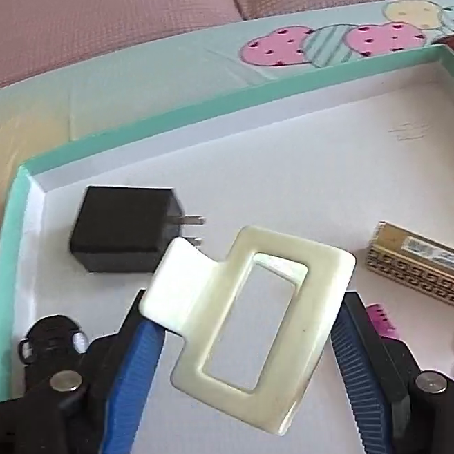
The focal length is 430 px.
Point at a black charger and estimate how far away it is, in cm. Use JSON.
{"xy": [125, 230], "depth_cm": 20.6}
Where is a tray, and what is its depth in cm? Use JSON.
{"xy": [14, 241], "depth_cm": 22.7}
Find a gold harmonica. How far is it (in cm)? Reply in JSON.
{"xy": [450, 271], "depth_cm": 16.6}
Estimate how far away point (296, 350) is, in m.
0.099
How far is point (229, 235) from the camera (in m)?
0.225
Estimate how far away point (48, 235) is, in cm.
25.1
